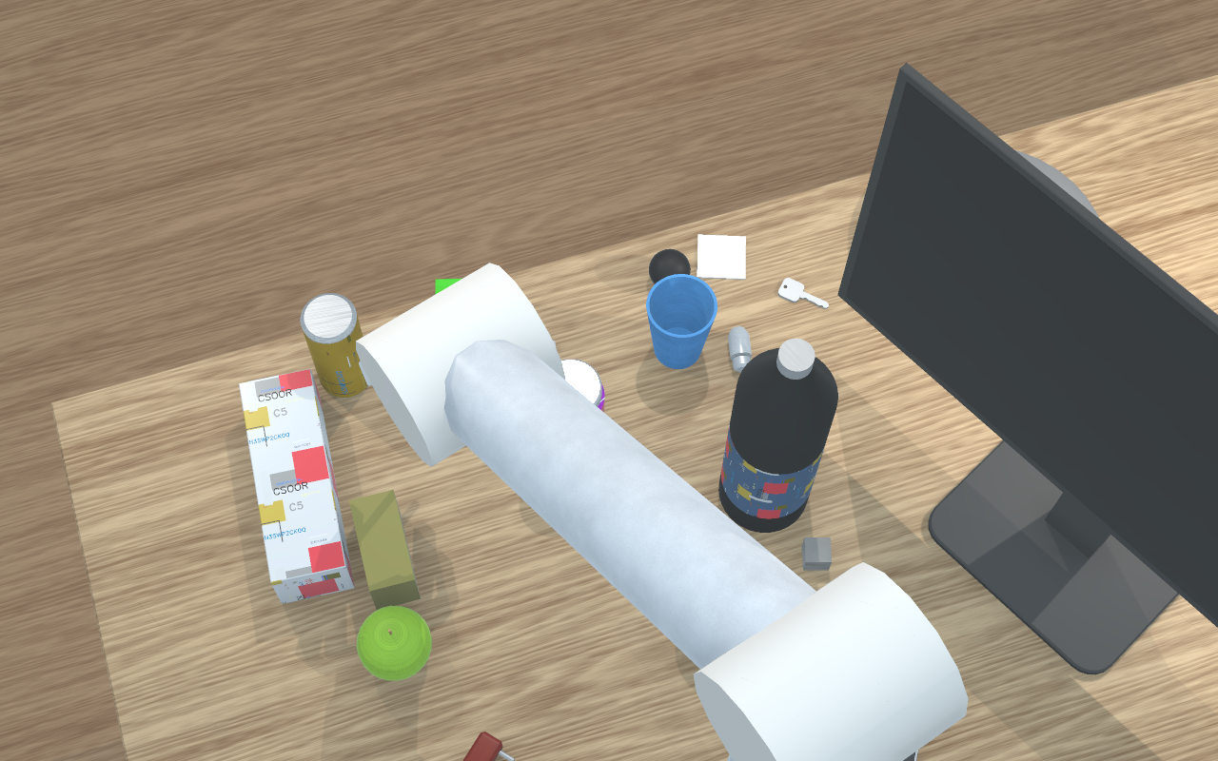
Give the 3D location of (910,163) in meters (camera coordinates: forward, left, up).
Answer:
(1.433, -0.245, 0.177)

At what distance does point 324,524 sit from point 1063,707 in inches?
27.88

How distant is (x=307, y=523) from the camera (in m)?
1.639

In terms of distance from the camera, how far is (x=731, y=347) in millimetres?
1773

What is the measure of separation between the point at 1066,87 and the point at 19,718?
1.763 meters

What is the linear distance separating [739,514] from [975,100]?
1.228 m

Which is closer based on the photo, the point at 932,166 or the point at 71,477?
the point at 932,166

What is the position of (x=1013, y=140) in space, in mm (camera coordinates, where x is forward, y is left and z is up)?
(1895, -435, 258)

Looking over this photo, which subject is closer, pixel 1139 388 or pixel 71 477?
pixel 1139 388

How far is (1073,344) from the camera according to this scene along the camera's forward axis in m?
1.429

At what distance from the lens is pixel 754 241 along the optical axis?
184.2 centimetres

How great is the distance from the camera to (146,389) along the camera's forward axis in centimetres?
176.6

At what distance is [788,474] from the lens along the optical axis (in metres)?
1.568

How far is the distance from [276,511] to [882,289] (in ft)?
1.962

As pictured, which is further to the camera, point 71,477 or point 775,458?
point 71,477

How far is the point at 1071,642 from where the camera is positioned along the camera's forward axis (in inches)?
65.16

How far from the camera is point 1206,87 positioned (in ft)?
6.315
